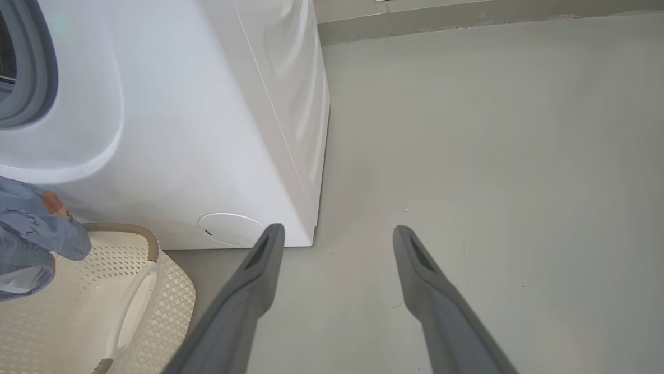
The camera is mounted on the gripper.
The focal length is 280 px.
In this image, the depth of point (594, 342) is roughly 31 cm.
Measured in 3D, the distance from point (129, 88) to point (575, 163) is 64 cm.
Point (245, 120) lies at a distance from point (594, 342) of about 46 cm.
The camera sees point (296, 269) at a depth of 44 cm.
